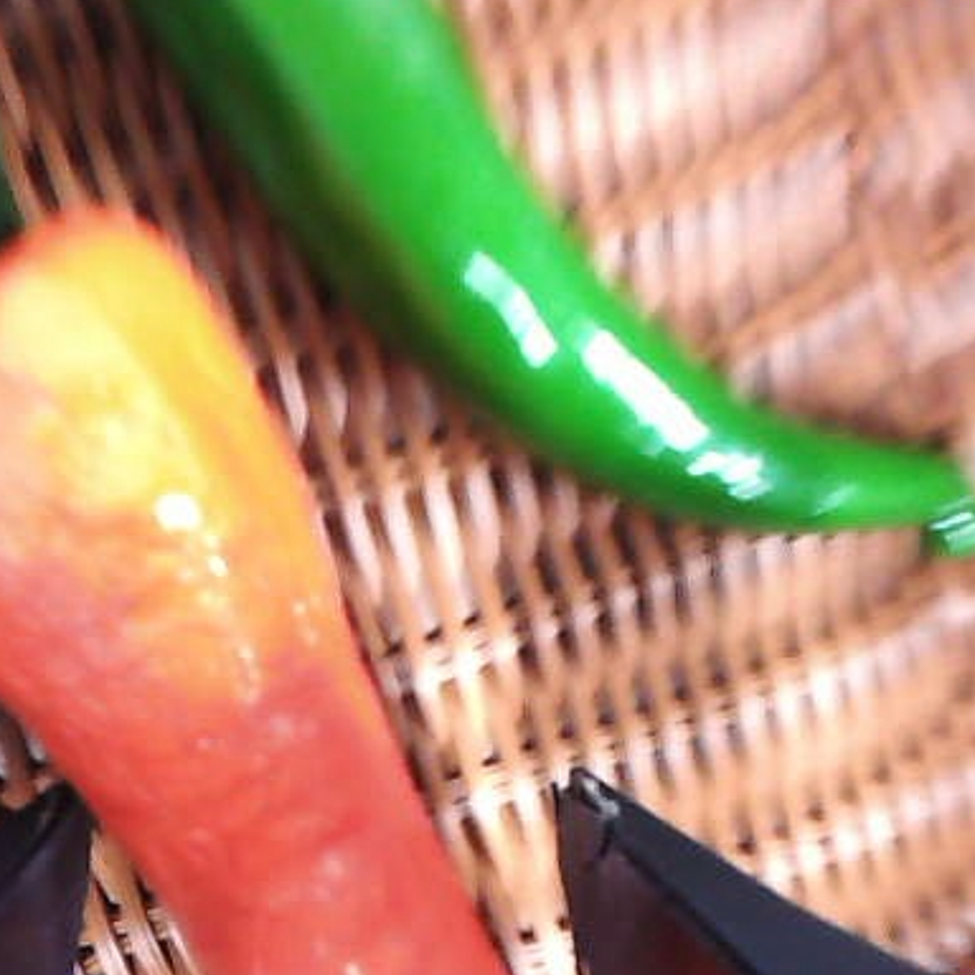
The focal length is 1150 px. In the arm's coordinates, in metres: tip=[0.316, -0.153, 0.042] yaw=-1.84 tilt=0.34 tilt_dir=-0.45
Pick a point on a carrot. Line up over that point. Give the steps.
Carrot: pixel (186, 704)
Going straight down, the gripper lands at: (318, 773)
Error right in the image ≈ -0.014 m
Error up in the image ≈ 0.015 m
Image right, in the arm's axes = (cos(yaw), sin(yaw)) = (cos(-1.84), sin(-1.84)) = (-0.266, -0.964)
Image up, in the arm's axes = (-sin(yaw), cos(yaw)) = (0.964, -0.266)
Move = error right * image right + error up * image up = -0.014 * (-0.266, -0.964) + 0.015 * (0.964, -0.266) = (0.018, 0.010) m
Target = tip + move = (0.316, -0.153) + (0.018, 0.010) = (0.334, -0.143) m
Length of the move = sqrt(0.018^2 + 0.010^2) = 0.021 m
Lined up already (within 0.02 m)? 0.021 >= 0.02, so no
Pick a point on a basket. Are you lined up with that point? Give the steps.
Basket: pixel (717, 656)
Going straight down, the gripper lands at: (318, 773)
Error right in the image ≈ 0.055 m
Error up in the image ≈ 0.015 m
Image right, in the arm's axes = (cos(yaw), sin(yaw)) = (cos(-1.84), sin(-1.84)) = (-0.266, -0.964)
Image up, in the arm's axes = (-sin(yaw), cos(yaw)) = (0.964, -0.266)
Move = error right * image right + error up * image up = 0.055 * (-0.266, -0.964) + 0.015 * (0.964, -0.266) = (0.000, -0.057) m
Target = tip + move = (0.316, -0.153) + (0.000, -0.057) = (0.316, -0.210) m
Length of the move = sqrt(0.000^2 + (-0.057)^2) = 0.057 m
Lined up (within 0.02 m)? 0.057 >= 0.02, so no
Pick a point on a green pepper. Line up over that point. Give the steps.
Green pepper: pixel (514, 300)
Going straight down, the gripper lands at: (318, 773)
Error right in the image ≈ 0.020 m
Error up in the image ≈ 0.058 m
Image right, in the arm's axes = (cos(yaw), sin(yaw)) = (cos(-1.84), sin(-1.84)) = (-0.266, -0.964)
Image up, in the arm's axes = (-sin(yaw), cos(yaw)) = (0.964, -0.266)
Move = error right * image right + error up * image up = 0.020 * (-0.266, -0.964) + 0.058 * (0.964, -0.266) = (0.051, -0.035) m
Target = tip + move = (0.316, -0.153) + (0.051, -0.035) = (0.367, -0.188) m
Length of the move = sqrt(0.051^2 + (-0.035)^2) = 0.062 m
Lined up already (within 0.02 m)? 0.062 >= 0.02, so no
